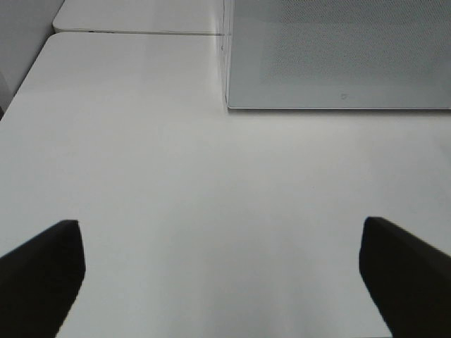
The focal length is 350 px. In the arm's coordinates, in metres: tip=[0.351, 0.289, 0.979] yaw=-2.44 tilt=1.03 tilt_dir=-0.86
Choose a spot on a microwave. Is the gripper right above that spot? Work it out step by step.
Microwave: at (298, 54)
Going straight down, the gripper lands: below the picture
Gap right in the picture ≈ 0.097 m
Gap up in the picture ≈ 0.330 m
Picture right, in the arm's axes = (cos(yaw), sin(yaw)) = (cos(-2.44), sin(-2.44)) = (-0.764, -0.645)
Picture up, in the arm's axes = (-sin(yaw), cos(yaw)) = (0.645, -0.764)
Move = gap right * picture right + gap up * picture up = 0.097 * (-0.764, -0.645) + 0.330 * (0.645, -0.764) = (0.139, -0.315) m
Target = tip + move = (0.351, 0.289) + (0.139, -0.315) = (0.490, -0.026) m
Length of the move = sqrt(0.139^2 + (-0.315)^2) = 0.344 m
Lined up (within 0.02 m)? 0.344 >= 0.02, so no
